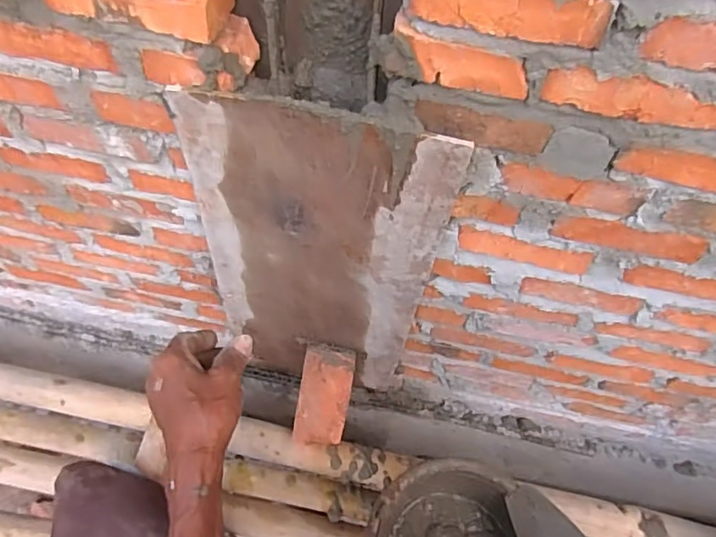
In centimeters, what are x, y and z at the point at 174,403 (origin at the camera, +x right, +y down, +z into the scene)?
(-14.3, 10.6, 43.6)

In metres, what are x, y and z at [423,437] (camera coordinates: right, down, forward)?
(0.131, 0.341, 1.124)

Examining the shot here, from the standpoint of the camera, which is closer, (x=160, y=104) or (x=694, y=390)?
(x=160, y=104)

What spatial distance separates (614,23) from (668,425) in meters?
0.79

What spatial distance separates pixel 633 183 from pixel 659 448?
2.349ft

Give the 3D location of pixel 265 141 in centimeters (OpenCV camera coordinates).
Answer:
(-9.5, -13.1, 57.6)

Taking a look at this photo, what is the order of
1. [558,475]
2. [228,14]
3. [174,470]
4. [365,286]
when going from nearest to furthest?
1. [174,470]
2. [228,14]
3. [365,286]
4. [558,475]

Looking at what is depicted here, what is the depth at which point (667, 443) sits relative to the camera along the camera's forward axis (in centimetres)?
102.0

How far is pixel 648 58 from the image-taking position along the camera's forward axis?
0.43 metres

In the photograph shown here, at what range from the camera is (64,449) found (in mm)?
922

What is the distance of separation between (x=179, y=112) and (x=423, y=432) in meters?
0.81

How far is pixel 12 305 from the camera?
1113mm

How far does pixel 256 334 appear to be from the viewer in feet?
3.16

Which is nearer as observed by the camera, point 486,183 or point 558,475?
point 486,183

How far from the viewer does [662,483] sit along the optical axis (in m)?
1.08

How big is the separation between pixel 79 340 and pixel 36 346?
0.11m

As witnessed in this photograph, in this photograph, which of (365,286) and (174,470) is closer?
(174,470)

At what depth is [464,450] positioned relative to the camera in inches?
44.33

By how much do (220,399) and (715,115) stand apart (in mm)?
461

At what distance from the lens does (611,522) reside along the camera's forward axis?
2.921 feet

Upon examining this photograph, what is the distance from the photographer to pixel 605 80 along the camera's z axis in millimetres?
454

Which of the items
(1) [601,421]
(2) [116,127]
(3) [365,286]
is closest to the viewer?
(2) [116,127]

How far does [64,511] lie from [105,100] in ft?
1.31
